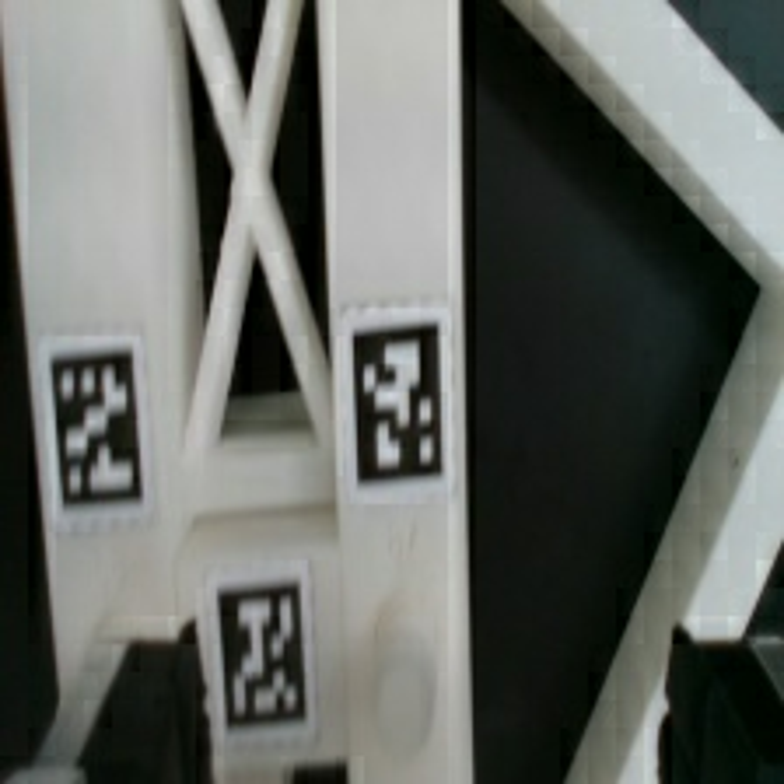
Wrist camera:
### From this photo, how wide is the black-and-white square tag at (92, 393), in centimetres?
I'd estimate 2.4 centimetres.

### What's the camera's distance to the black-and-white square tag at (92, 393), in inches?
Somewhere near 5.2 inches.

